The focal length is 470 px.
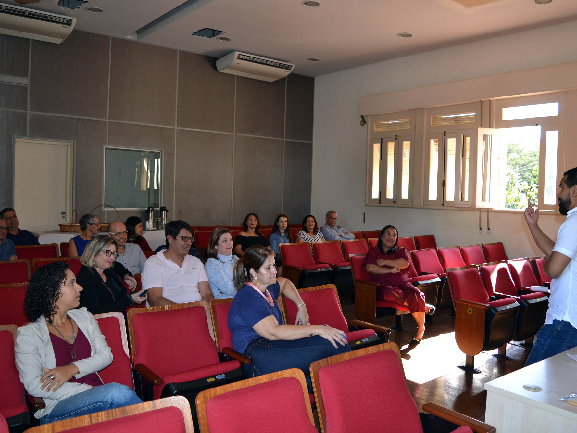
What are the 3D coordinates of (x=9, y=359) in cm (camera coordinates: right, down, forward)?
(-135, 69, 225)

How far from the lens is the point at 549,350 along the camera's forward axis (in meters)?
2.54

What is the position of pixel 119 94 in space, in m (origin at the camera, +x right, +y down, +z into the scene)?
(-2.98, -2.15, 8.22)

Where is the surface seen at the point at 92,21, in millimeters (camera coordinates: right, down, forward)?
(-3127, -3101, 7417)

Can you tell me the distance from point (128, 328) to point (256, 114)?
7.82m

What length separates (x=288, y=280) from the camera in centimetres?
321

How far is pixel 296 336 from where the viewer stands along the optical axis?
254 centimetres

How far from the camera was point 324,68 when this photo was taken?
9.95 meters

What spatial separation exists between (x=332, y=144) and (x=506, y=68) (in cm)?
389

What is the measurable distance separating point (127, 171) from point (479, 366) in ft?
21.9

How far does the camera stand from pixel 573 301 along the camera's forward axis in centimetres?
247

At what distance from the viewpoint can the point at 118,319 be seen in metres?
2.65

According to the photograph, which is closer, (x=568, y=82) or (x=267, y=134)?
(x=568, y=82)

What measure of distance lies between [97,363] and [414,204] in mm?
7328

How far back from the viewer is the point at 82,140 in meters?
7.91

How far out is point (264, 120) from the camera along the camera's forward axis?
1007cm

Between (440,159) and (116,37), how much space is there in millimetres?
6077

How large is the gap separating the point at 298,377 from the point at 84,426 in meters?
0.76

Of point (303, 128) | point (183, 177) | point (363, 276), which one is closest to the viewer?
point (363, 276)

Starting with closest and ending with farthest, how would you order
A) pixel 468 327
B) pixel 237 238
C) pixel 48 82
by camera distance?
pixel 468 327 → pixel 237 238 → pixel 48 82

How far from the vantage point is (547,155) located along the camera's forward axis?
7.12 metres

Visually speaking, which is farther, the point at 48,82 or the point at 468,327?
the point at 48,82

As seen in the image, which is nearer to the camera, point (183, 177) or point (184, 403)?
point (184, 403)
